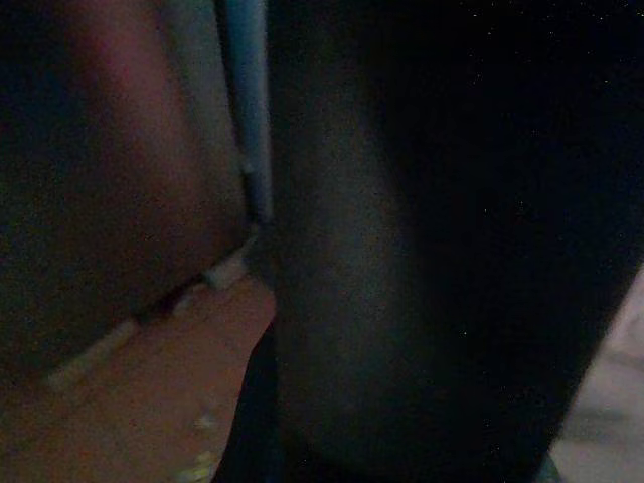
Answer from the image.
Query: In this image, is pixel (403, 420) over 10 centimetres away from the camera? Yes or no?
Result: No
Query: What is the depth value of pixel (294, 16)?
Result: 4.1 centimetres
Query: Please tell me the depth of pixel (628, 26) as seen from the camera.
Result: 3.8 centimetres
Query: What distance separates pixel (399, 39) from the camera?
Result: 3.9 centimetres
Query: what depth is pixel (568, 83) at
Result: 4.1 centimetres
